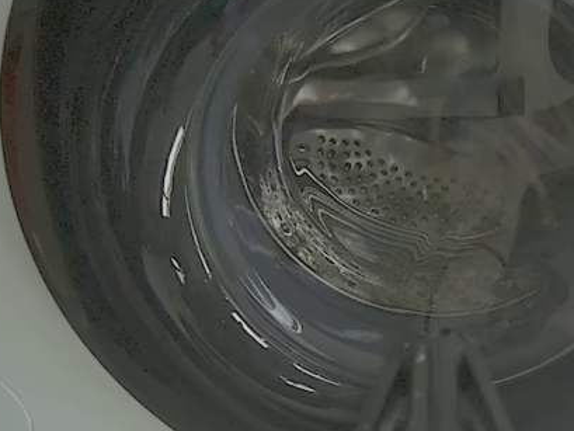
Measured from the camera, the spot at pixel 361,121 is 48.7 cm away.
The depth at the spot at pixel 166,344 is 49.4 cm.
The spot at pixel 348,129 appears at a camera distance of 49.2 cm.
The spot at pixel 20,70 is at a depth of 43.2 cm.
The camera is separated from the spot at pixel 501,79 by 43.7 cm.
